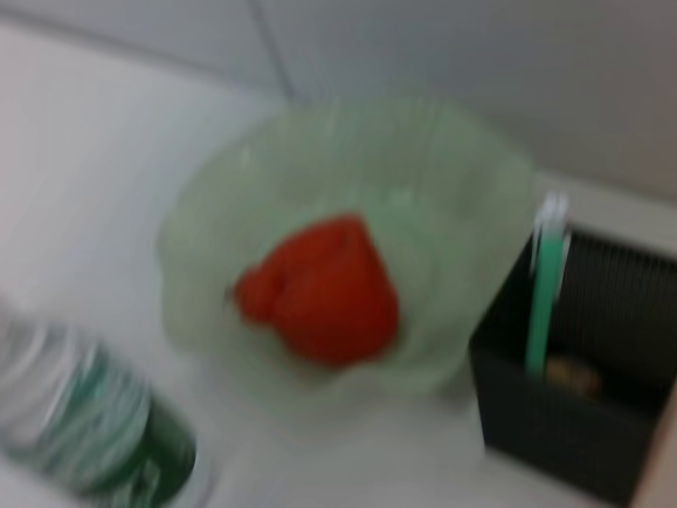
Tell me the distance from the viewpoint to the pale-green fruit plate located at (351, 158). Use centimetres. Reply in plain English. Relative to the camera, the pale-green fruit plate located at (351, 158) sits at a depth of 45.4cm.
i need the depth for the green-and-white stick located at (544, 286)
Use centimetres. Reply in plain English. Measured from the camera, the green-and-white stick located at (544, 286) is 29.4cm away.
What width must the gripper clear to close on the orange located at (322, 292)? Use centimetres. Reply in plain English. From the image, the width of the orange located at (322, 292) is estimated at 6.8cm.
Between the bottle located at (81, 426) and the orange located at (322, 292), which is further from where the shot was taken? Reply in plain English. Of the orange located at (322, 292) and the bottle located at (81, 426), the one sitting further away is the orange.
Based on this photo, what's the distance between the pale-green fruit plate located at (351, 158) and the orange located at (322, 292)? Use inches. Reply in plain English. The distance of the pale-green fruit plate located at (351, 158) from the orange located at (322, 292) is about 5.1in.
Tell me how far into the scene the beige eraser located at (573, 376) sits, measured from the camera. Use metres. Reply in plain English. The depth of the beige eraser located at (573, 376) is 0.355m.
